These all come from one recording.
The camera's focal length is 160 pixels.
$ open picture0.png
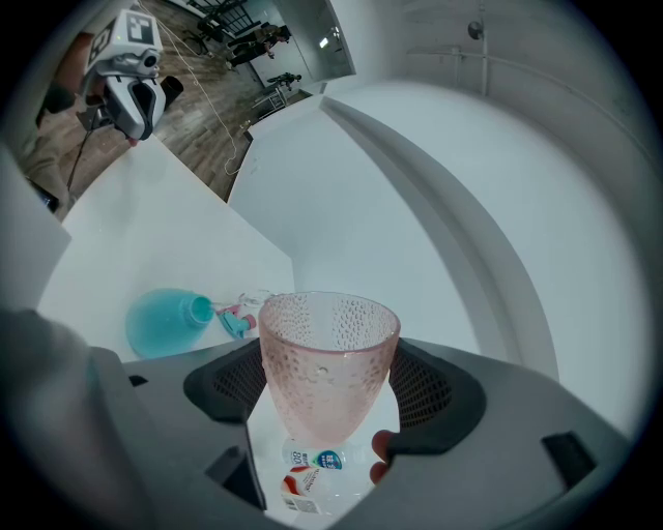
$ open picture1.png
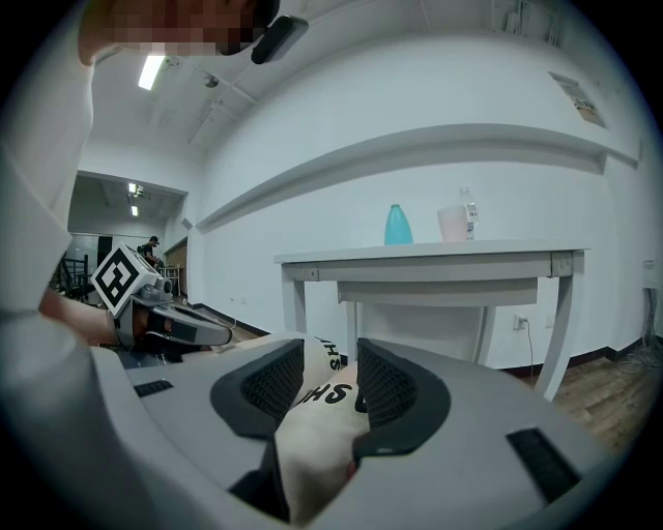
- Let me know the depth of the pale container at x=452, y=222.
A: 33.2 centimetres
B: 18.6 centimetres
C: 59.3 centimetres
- A
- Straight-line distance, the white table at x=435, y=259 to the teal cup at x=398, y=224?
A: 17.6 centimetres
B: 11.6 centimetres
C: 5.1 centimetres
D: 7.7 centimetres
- A
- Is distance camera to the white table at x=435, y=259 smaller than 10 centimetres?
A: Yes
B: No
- B
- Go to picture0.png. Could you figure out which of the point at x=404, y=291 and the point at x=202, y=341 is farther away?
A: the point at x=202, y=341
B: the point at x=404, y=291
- B
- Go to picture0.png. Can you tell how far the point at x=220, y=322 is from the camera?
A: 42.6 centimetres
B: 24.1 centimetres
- B
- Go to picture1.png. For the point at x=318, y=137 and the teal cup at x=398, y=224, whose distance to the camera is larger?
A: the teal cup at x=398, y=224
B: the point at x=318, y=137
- B
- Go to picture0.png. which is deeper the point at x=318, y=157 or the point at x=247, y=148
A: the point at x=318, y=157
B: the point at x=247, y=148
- B
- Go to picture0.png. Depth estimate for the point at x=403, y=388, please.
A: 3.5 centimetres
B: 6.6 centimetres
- B
